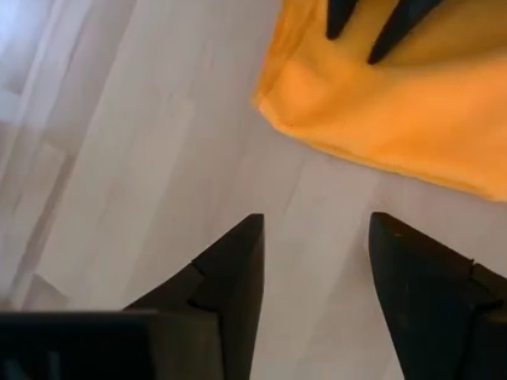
Could you estimate how far the orange cloth @ x=433, y=115 is from the camera? Measure in cm.
=> The depth is 22.2 centimetres.
I need to line up with the orange cloth @ x=433, y=115. How far sideways? Measure in cm.
=> Maybe 7.9 centimetres right.
